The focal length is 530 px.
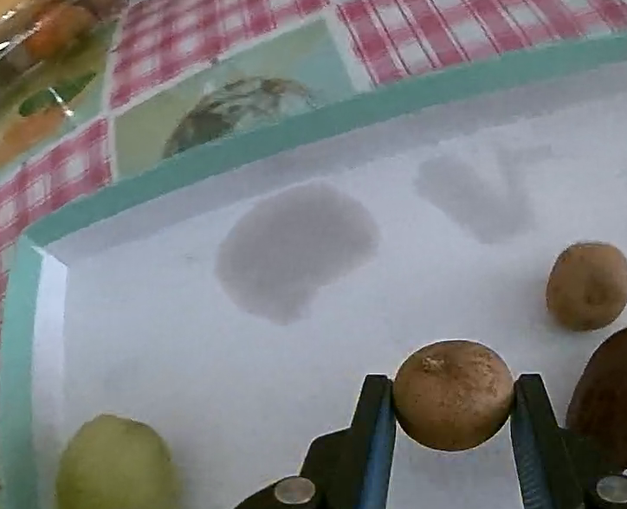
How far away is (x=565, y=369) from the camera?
0.458 feet

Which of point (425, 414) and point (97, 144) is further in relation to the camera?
point (97, 144)

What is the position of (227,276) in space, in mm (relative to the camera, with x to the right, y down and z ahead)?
(-31, 8, 192)

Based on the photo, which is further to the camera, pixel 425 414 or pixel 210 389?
pixel 210 389

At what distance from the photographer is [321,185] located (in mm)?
196

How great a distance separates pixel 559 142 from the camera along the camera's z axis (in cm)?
17.3

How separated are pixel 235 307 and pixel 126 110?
130 millimetres

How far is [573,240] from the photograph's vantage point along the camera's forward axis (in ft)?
0.512

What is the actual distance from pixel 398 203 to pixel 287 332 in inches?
2.29

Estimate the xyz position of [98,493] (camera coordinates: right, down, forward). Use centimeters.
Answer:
(-6.5, 6.6, 13.3)

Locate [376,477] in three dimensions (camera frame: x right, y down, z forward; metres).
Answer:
(0.010, 0.040, 0.088)

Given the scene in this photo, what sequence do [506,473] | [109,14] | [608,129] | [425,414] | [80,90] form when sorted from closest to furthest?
[425,414], [506,473], [608,129], [80,90], [109,14]

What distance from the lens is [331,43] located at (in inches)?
8.86

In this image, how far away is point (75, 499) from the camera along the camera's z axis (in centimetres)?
13.4

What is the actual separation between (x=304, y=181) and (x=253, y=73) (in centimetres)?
6.8

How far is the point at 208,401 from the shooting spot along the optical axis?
17.3 cm

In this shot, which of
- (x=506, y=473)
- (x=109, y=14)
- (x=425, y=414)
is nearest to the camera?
(x=425, y=414)

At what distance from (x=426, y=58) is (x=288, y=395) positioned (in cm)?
14.2

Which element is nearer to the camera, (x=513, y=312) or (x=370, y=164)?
(x=513, y=312)

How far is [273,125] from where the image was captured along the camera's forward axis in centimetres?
18.1

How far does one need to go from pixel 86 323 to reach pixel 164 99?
10.9 cm

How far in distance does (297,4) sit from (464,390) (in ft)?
0.695

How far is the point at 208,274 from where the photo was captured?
0.639ft
